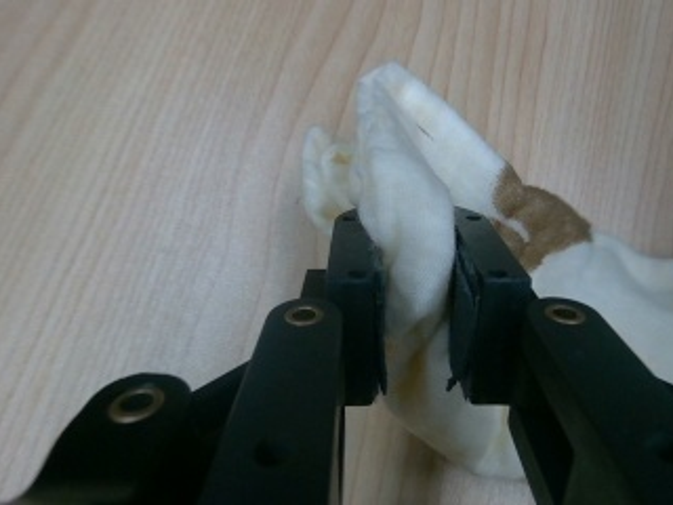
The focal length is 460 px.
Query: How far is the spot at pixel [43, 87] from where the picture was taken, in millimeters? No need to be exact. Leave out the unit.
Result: 163
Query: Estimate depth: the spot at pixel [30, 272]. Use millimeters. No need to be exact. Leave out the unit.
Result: 141
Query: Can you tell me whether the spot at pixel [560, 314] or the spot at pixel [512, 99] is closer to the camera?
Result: spot at pixel [560, 314]
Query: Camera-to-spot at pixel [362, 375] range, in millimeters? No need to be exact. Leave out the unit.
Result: 86
